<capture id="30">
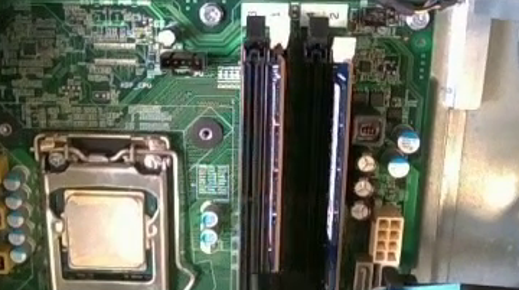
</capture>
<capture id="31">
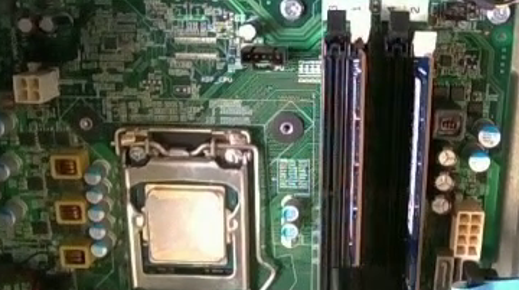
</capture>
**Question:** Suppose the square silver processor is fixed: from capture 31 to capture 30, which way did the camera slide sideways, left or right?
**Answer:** right

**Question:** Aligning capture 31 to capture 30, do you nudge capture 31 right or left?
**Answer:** left

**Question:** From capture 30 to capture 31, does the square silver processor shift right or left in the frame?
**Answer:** right

